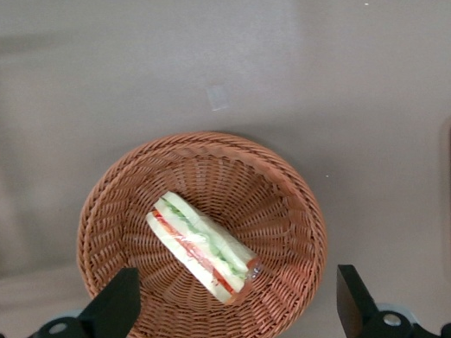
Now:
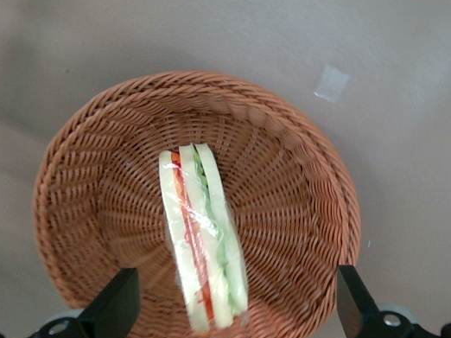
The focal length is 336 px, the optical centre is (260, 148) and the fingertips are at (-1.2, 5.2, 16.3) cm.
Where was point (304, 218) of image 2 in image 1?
[281, 212]
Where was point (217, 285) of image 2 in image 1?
[222, 269]
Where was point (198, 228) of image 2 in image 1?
[192, 244]
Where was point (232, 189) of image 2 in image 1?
[219, 210]
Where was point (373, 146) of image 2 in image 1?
[279, 116]
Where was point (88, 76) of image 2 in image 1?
[74, 201]
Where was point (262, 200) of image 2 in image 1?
[243, 210]
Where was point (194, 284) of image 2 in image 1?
[209, 277]
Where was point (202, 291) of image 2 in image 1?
[217, 279]
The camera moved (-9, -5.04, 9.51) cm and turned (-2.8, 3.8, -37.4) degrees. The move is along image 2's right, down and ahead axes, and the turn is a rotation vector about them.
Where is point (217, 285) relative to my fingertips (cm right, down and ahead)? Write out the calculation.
In image 1: (222, 269)
Lens distortion: small
With the camera's turn undone = (222, 269) rotated by (2.8, -3.8, 37.4) degrees = (140, 199)
Shift in y = 199 - 285 = -86 px
Pixels from centre = 199 - 148 = 51 px
Depth = (focal length * move down - pixels from centre * move ahead) / shift = (336 * (-5.04) - 51 * 9.51) / (-86) = (-1693.44 - 485.01) / (-86) = -2178.45 / (-86) = 25.3 cm
Right of the camera = (x - centre x) * depth / focal length = (217 - 260) * 25.3 / 336 = -3.2 cm
Down from the camera = (y - centre y) * depth / focal length = (285 - 148) * 25.3 / 336 = 10.3 cm
From the fingertips = (right, down, depth) - fingertips = (-3.2, 10.3, 25.3) - (-1.2, 5.2, 16.3) = (-2.0, 5.1, 9.0) cm
Is that point where the fingertips would close? no
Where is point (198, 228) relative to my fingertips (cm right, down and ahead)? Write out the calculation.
In image 1: (192, 244)
Lens distortion: small
With the camera's turn undone = (192, 244) rotated by (2.8, -3.8, 37.4) degrees = (131, 161)
Shift in x = 131 - 198 = -67 px
Pixels from centre = 131 - 260 = -129 px
Depth = (focal length * move right - pixels from centre * move ahead) / shift = (336 * (-9) - (-129) * 9.51) / (-67) = (-3024 - (-1226.79)) / (-67) = -1797.21 / (-67) = 26.8 cm
Right of the camera = (x - centre x) * depth / focal length = (198 - 260) * 26.8 / 336 = -4.9 cm
Down from the camera = (y - centre y) * depth / focal length = (228 - 148) * 26.8 / 336 = 6.4 cm
From the fingertips = (right, down, depth) - fingertips = (-4.9, 6.4, 26.8) - (-1.2, 5.2, 16.3) = (-3.7, 1.2, 10.5) cm
Is that point where the fingertips would close? no
